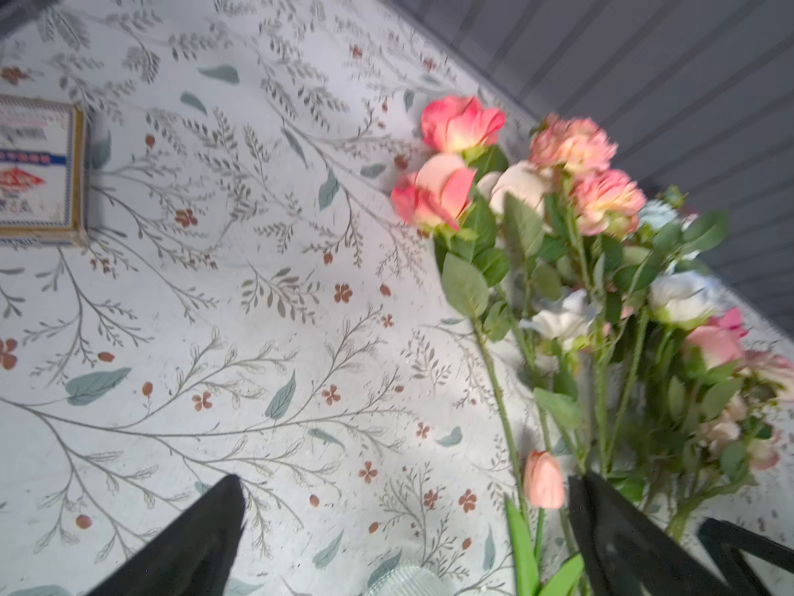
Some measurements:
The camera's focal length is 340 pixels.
[request] If a grasp were aimed at the exact centre of this view, on which side of the gripper would the small printed box @ [13, 186] be, left or right?
[reply] left
[request] Which way, right or left, should the small printed box @ [13, 186] be pushed, as seen from the camera, to bring it to the middle of the picture?
[reply] right
